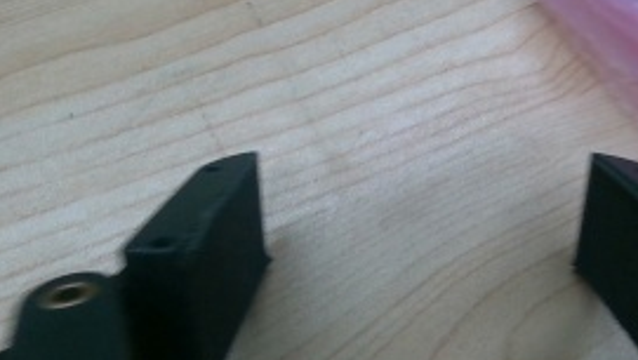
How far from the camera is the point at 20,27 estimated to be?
0.466ft

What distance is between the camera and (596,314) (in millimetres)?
93

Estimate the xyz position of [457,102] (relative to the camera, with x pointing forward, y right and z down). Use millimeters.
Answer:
(119, 33, -19)

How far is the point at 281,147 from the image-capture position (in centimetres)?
11.8

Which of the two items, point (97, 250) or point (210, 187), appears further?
point (97, 250)

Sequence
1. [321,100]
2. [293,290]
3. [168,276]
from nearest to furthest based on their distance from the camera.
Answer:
[168,276] → [293,290] → [321,100]

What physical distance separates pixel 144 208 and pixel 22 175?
0.097ft

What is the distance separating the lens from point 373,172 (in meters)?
0.113

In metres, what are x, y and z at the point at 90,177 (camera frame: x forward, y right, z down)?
(0.118, -0.050, 0.000)

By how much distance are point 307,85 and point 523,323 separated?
0.073 meters

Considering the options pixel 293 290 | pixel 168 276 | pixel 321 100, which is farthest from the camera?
pixel 321 100

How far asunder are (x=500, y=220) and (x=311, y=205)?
40mm

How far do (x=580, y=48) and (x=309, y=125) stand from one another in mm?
72

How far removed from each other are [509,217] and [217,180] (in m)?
0.061

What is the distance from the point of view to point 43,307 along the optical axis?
0.065 metres

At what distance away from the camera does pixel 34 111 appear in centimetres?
12.8

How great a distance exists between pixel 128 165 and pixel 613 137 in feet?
0.364

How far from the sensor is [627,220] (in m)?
0.073

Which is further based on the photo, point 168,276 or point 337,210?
point 337,210

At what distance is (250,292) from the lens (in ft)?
0.305

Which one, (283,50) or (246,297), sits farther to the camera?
(283,50)

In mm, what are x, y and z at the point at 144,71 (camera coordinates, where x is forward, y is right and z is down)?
(132, -42, -27)

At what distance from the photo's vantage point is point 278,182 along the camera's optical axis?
0.374ft
